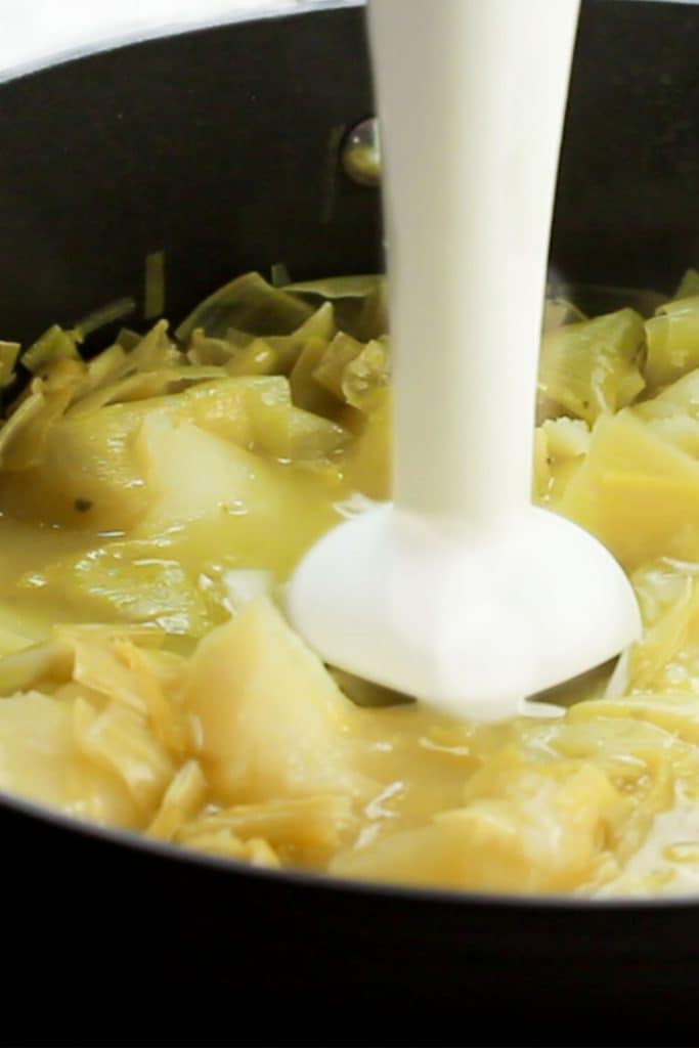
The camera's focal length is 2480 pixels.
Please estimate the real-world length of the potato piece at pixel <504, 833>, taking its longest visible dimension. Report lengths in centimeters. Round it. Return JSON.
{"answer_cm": 4}
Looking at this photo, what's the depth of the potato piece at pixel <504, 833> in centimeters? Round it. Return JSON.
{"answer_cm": 37}
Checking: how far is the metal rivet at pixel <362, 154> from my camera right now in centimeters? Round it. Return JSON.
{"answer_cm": 53}
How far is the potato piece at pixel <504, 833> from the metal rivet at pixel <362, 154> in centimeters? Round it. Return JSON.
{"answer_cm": 21}
